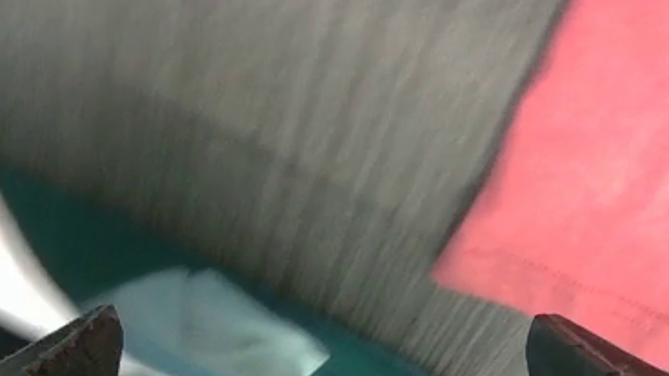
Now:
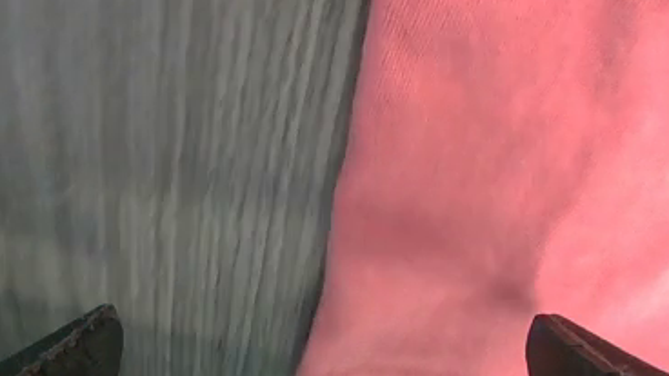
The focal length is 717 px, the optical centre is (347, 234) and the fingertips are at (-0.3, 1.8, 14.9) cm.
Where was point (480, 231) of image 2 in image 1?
[619, 153]
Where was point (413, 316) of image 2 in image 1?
[548, 217]
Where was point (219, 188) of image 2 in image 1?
[440, 79]
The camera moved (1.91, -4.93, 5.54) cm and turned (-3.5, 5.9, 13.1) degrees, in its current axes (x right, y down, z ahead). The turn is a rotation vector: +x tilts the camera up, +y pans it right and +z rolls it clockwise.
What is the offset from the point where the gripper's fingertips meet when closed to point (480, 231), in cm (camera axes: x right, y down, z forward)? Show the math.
Match in image 1: (619, 153)
Lens distortion: small
Corrected for the turn = (619, 153) rotated by (3.5, -5.9, -13.1) degrees = (511, 62)
Parallax in y = 62 - 231 = -169 px
Pixels from centre = 62 - 234 = -172 px
Depth = (focal length * move down - pixels from centre * move ahead) / parallax = (717 * (-4.93) - (-172) * 5.54) / (-169) = (-3534.81 - (-952.88)) / (-169) = -2581.93 / (-169) = 15.3 cm
Right of the camera = (x - centre x) * depth / focal length = (480 - 347) * 15.3 / 717 = 2.8 cm
Down from the camera = (y - centre y) * depth / focal length = (231 - 234) * 15.3 / 717 = -0.1 cm
Offset = (right, down, depth) - fingertips = (2.8, -0.1, 15.3) - (-0.3, 1.8, 14.9) = (3.1, -1.9, 0.4) cm
Between the fingers? no
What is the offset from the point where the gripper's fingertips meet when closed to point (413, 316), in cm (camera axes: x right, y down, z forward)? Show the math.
Match in image 1: (548, 217)
Lens distortion: small
Corrected for the turn = (548, 217) rotated by (3.5, -5.9, -13.1) degrees = (458, 138)
Parallax in y = 138 - 316 = -178 px
Pixels from centre = 138 - 234 = -96 px
Depth = (focal length * move down - pixels from centre * move ahead) / parallax = (717 * (-4.93) - (-96) * 5.54) / (-178) = (-3534.81 - (-531.84)) / (-178) = -3002.97 / (-178) = 16.9 cm
Right of the camera = (x - centre x) * depth / focal length = (413 - 347) * 16.9 / 717 = 1.6 cm
Down from the camera = (y - centre y) * depth / focal length = (316 - 234) * 16.9 / 717 = 1.9 cm
Offset = (right, down, depth) - fingertips = (1.6, 1.9, 16.9) - (-0.3, 1.8, 14.9) = (1.9, 0.1, 2.0) cm
Between the fingers? maybe
